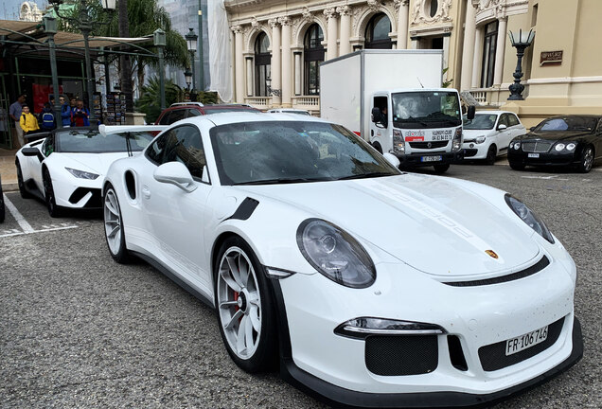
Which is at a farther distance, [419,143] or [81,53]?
[81,53]

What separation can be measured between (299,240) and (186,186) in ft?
4.11

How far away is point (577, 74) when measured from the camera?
64.2ft

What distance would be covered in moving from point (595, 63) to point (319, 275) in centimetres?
2084

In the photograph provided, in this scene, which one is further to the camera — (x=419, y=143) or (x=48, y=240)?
(x=419, y=143)

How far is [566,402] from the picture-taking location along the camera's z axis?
8.16 feet

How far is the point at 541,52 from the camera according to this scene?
20.2 meters

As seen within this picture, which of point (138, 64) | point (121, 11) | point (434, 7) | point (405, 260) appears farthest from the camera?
point (138, 64)

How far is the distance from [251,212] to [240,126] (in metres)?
1.12

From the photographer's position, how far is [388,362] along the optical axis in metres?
2.17

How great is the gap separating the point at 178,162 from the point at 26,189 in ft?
20.8

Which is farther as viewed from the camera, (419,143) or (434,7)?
(434,7)

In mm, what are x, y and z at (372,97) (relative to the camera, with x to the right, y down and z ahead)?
(1834, -2757, 13164)

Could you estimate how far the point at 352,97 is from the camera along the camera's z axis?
13820 millimetres

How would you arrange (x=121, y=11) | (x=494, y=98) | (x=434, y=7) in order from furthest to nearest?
(x=434, y=7), (x=494, y=98), (x=121, y=11)

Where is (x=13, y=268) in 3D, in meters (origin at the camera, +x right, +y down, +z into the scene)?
(-2.69, 0.60, 4.81)

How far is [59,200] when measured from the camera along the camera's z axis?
6.81m

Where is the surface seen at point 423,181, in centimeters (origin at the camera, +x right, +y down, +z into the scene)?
(87, -17, 366)

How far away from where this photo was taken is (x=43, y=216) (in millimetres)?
7285

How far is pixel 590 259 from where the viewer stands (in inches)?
193

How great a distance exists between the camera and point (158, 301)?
12.9 ft

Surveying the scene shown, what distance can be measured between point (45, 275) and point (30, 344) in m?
1.48

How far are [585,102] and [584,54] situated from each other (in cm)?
186
